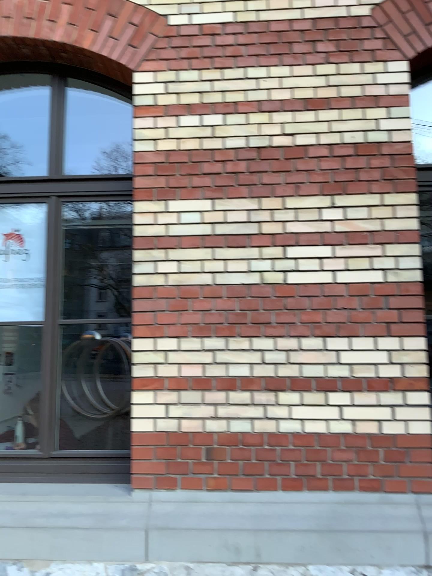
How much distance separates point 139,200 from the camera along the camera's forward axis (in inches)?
106

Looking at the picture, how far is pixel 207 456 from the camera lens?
8.23 ft

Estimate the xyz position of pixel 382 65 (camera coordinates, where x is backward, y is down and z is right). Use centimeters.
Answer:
(-272, -124, 96)

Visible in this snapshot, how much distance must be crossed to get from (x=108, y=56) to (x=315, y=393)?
2.27 m

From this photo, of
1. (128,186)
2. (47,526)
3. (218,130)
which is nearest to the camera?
(47,526)

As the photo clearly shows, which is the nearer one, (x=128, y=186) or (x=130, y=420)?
(x=130, y=420)

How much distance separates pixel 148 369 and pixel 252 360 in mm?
560

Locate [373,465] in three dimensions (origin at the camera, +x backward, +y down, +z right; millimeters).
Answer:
(-2465, 951, 818)

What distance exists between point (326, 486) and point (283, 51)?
2.41 meters

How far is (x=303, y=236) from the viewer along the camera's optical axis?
8.63 feet

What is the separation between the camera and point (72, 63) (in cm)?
292

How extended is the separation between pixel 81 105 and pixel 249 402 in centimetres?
298

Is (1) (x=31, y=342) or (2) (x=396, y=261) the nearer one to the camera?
(2) (x=396, y=261)

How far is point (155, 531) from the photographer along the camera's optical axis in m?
2.39

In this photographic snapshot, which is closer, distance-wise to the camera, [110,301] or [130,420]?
[130,420]

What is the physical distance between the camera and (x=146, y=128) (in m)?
2.74

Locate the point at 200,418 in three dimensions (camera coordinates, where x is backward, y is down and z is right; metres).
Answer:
(-2.54, 0.73, -0.08)

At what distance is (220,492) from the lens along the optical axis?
2.47 meters

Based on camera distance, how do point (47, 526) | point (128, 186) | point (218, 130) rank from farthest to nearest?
point (128, 186) > point (218, 130) > point (47, 526)

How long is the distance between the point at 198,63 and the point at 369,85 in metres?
0.99

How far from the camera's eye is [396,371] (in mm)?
2508

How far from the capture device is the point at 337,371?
2.53m

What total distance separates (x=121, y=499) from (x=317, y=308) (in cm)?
144
